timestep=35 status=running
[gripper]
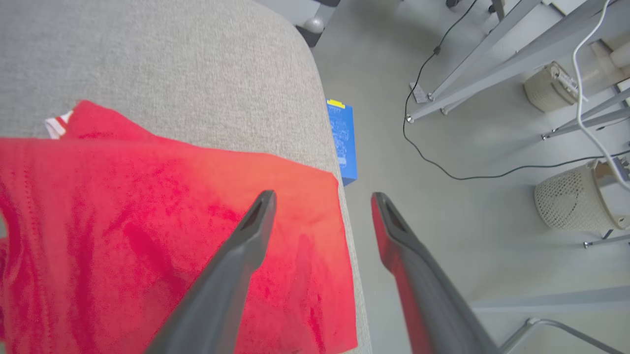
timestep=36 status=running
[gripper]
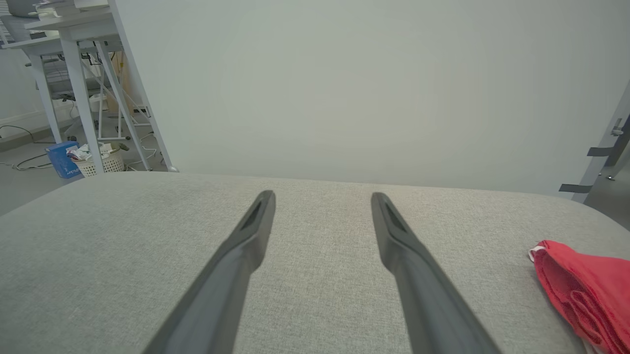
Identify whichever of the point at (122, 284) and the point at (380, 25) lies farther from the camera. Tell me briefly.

The point at (380, 25).

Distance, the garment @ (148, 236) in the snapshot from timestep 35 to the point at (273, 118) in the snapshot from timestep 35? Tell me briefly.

About 0.144 meters.

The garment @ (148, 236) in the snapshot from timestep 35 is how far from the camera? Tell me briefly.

Maybe 0.166 meters.

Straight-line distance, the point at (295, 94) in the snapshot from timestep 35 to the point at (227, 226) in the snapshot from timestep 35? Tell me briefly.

approx 0.150 meters

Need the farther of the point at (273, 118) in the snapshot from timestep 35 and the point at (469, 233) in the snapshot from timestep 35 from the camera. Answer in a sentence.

The point at (469, 233) in the snapshot from timestep 35 is more distant.

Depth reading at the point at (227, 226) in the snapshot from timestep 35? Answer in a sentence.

Its depth is about 0.192 meters.

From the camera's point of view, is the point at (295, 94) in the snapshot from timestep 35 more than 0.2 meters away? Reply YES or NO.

YES

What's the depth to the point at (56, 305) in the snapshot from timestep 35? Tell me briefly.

Estimated at 0.131 meters.

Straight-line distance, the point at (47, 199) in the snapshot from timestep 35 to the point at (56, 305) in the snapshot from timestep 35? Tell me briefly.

About 0.063 meters.

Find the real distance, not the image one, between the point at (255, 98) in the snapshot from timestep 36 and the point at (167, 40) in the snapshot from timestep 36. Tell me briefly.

Approximately 0.291 meters.

